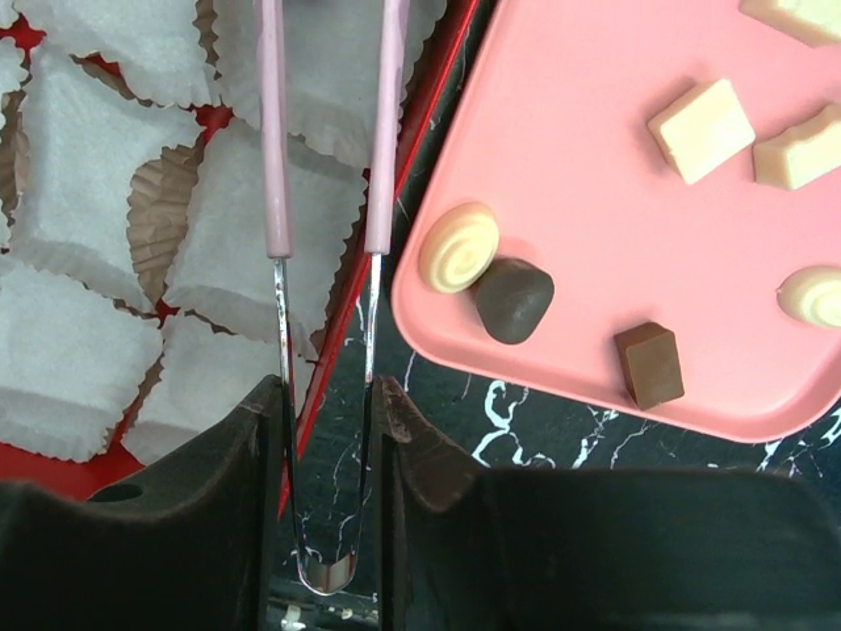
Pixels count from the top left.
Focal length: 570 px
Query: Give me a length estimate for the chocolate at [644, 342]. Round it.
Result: About 4cm.
